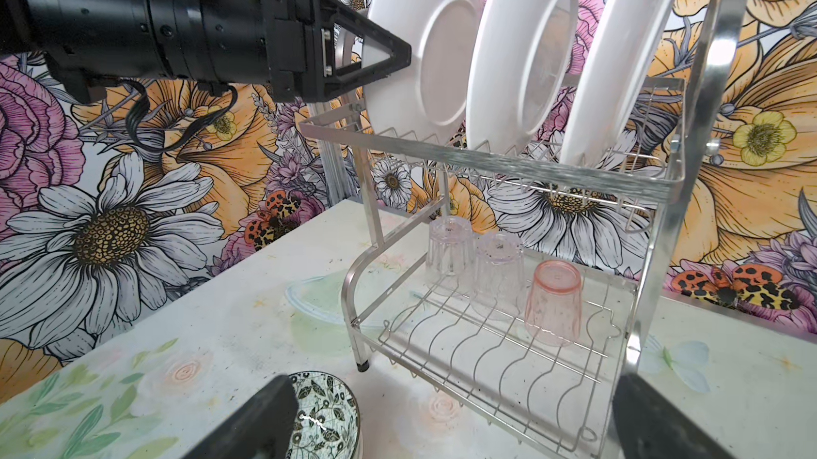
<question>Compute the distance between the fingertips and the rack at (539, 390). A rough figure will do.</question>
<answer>38 cm in a straight line.</answer>
